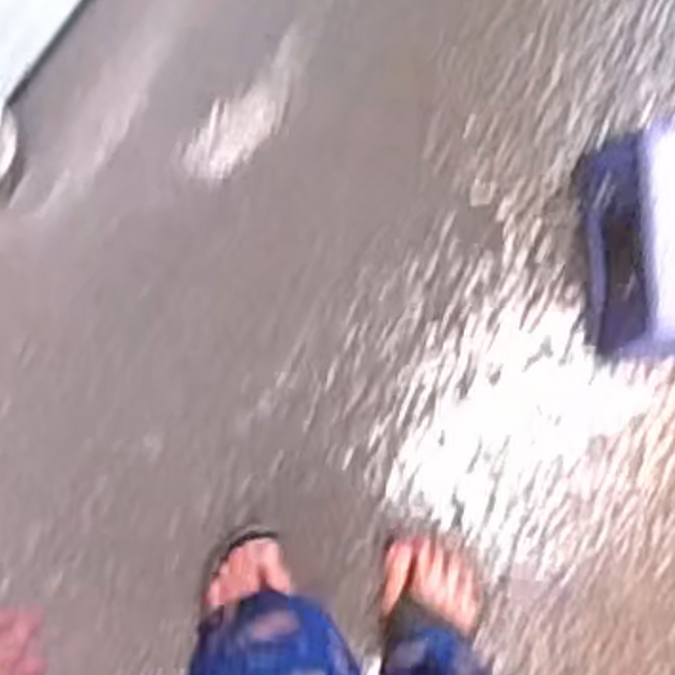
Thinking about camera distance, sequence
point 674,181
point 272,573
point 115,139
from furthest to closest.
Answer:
1. point 115,139
2. point 272,573
3. point 674,181

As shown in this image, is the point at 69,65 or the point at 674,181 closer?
the point at 674,181

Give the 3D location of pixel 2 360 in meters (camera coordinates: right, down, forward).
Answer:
(-0.390, 0.027, 1.395)

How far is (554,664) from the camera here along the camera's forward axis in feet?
4.416

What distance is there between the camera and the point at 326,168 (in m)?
1.414

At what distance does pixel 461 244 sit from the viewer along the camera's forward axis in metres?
1.383

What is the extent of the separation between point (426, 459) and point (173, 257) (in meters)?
0.377

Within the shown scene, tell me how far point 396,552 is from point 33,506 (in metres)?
0.423

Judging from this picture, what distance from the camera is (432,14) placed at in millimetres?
1416

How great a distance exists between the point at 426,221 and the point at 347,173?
11.0cm

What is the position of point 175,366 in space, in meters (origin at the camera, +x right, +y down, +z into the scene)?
(-0.188, 0.033, 1.392)

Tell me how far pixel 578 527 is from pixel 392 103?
0.535 meters

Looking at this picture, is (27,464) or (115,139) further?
(115,139)

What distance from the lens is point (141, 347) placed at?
139.5 centimetres

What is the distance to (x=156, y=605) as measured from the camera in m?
1.390

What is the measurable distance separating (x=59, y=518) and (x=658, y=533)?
68.8 centimetres

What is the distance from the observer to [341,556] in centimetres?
137.4

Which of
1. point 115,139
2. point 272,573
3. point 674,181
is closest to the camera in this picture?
point 674,181

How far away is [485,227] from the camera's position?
138.5cm

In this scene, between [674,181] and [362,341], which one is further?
[362,341]

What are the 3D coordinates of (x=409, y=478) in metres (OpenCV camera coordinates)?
(0.082, 0.161, 1.365)

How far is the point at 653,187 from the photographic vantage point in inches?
47.36

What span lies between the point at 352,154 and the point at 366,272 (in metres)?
0.144
